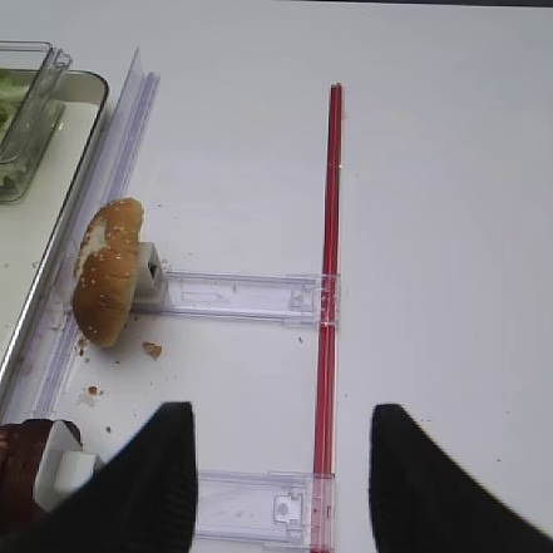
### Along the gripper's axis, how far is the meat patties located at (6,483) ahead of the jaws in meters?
0.130

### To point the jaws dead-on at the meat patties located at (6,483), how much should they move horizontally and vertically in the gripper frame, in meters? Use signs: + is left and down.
0.126, 0.115

